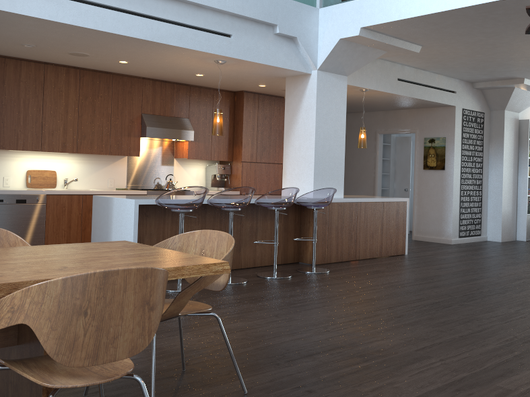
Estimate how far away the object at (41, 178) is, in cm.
797.9
